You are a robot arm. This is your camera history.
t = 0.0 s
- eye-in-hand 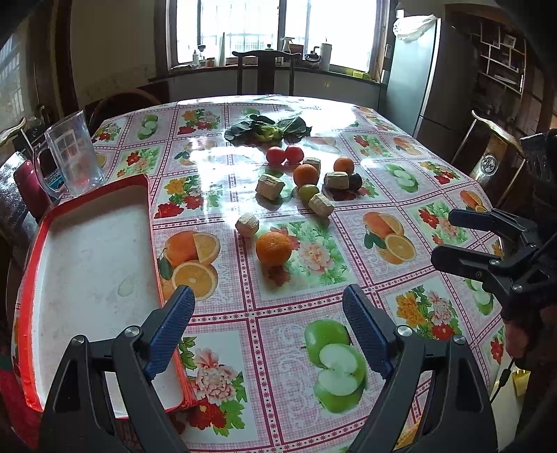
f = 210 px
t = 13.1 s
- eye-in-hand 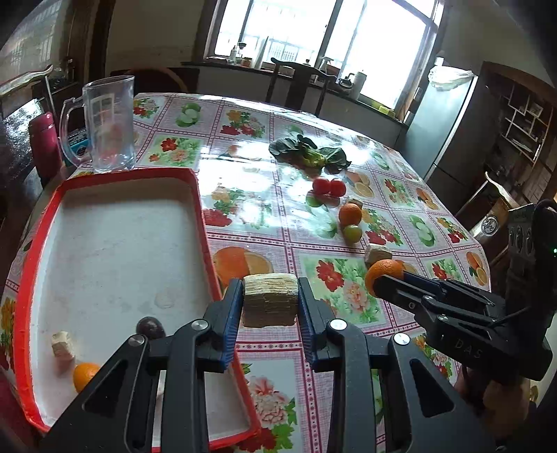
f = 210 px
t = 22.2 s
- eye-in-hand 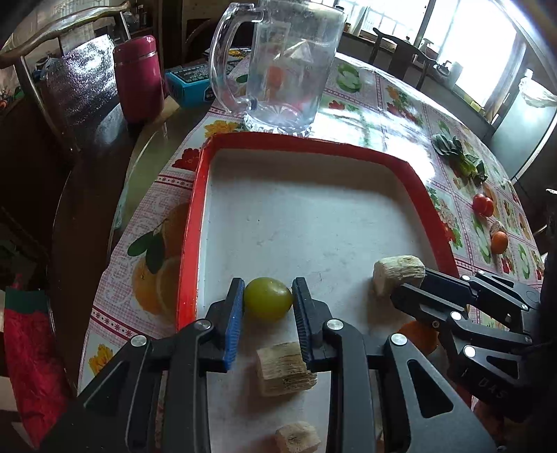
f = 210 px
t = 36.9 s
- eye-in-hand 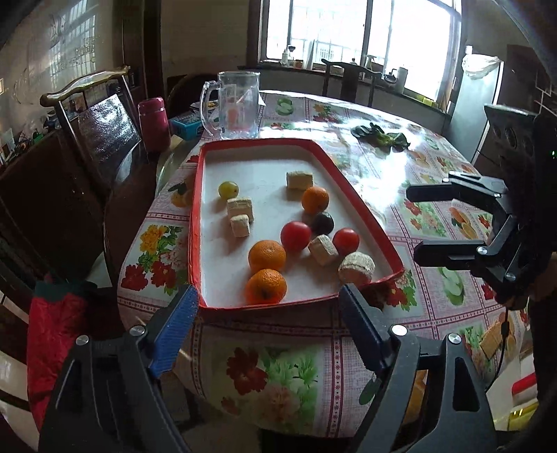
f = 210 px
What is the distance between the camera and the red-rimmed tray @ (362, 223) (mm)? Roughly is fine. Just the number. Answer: 256
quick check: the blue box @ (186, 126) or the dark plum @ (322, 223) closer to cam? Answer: dark plum
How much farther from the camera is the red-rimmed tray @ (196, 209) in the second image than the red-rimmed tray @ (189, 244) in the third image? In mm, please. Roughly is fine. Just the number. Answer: 127
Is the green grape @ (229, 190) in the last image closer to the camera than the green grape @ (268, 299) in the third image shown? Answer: No.
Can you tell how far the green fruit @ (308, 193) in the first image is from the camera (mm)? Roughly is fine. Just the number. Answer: 273
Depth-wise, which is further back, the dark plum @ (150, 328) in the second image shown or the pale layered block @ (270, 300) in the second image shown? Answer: dark plum
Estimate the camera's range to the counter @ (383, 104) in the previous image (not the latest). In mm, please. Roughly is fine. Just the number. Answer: 289
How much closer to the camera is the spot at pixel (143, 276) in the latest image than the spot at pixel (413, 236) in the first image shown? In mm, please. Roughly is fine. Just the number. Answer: 47
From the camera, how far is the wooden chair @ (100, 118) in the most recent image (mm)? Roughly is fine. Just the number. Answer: 440
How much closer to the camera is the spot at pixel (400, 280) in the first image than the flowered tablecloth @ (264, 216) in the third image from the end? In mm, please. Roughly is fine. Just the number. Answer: 80
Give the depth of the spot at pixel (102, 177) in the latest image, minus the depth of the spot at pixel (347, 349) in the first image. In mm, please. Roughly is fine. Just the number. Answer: 360
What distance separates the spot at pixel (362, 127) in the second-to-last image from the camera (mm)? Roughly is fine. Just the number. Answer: 258
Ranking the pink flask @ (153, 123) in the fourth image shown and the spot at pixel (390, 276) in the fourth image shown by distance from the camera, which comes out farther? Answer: pink flask @ (153, 123) in the fourth image shown
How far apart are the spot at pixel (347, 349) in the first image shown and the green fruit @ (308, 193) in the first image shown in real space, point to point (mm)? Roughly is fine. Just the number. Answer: 193
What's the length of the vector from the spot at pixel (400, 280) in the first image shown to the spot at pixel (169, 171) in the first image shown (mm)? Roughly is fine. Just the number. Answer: 377
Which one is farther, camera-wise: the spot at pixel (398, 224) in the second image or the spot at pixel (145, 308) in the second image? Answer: spot at pixel (398, 224) in the second image
